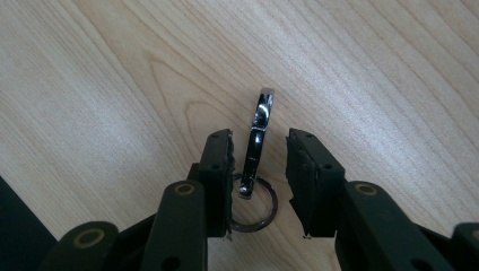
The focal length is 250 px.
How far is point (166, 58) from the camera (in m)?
0.118
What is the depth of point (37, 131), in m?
0.124
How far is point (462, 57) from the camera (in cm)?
10.8
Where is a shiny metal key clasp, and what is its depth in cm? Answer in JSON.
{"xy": [258, 132], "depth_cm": 9.6}
